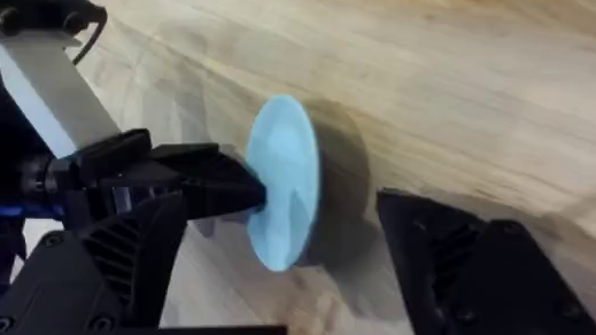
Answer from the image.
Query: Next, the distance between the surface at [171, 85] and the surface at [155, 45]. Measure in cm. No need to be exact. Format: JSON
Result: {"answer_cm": 7}
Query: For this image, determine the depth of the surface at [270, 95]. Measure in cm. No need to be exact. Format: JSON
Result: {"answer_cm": 32}
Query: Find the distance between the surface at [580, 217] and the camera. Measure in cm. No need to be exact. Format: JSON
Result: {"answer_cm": 19}
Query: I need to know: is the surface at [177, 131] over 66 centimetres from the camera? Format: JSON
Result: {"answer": false}
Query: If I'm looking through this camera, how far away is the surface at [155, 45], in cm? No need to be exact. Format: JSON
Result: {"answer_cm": 45}
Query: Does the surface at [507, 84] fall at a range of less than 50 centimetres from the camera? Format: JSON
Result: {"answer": true}
